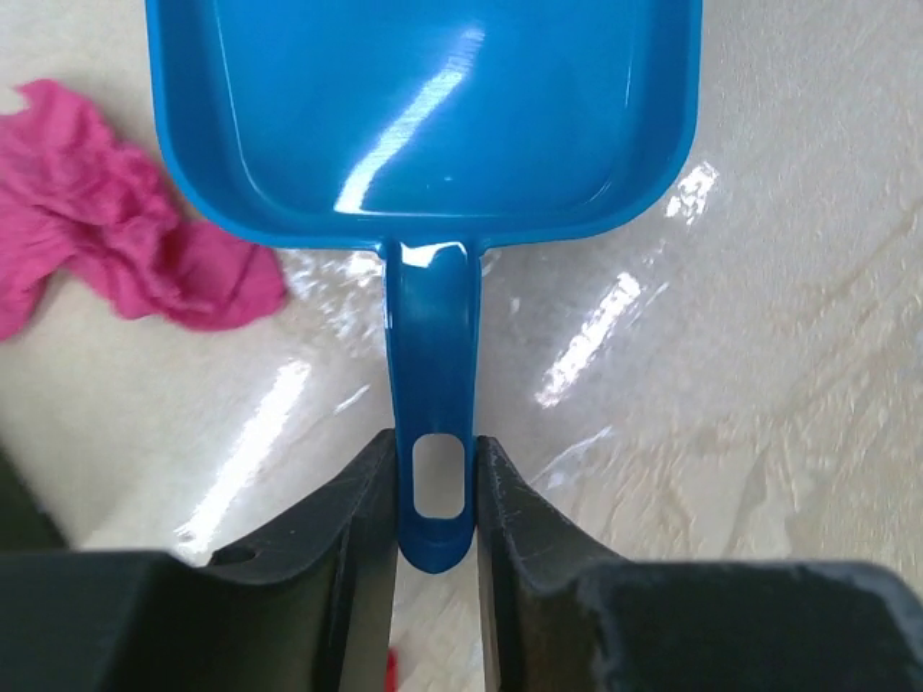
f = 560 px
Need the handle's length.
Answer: 0.081 m
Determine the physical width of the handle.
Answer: 0.020 m
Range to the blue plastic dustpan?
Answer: 0.140 m
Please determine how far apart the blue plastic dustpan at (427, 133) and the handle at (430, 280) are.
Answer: 0.039 m
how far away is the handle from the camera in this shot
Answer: 0.131 m
